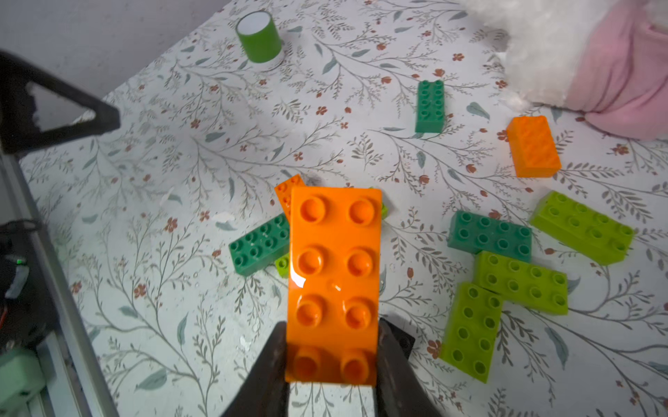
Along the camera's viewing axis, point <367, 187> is 28.2cm out.
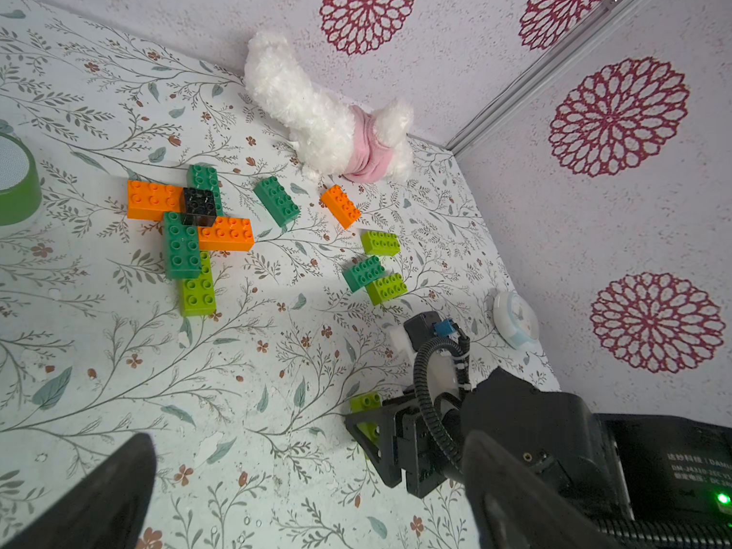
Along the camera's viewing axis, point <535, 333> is 68.5cm out.
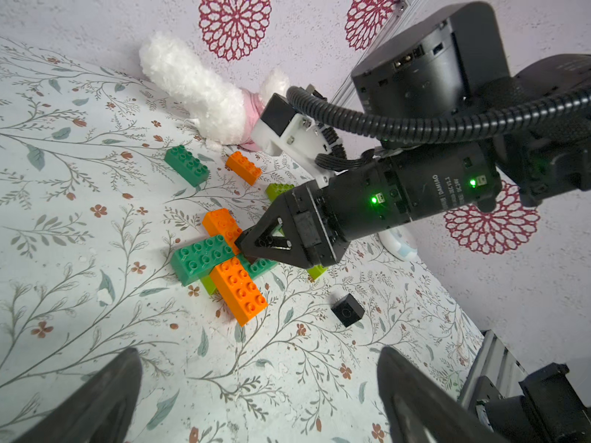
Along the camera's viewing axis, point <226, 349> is 24.6cm out.
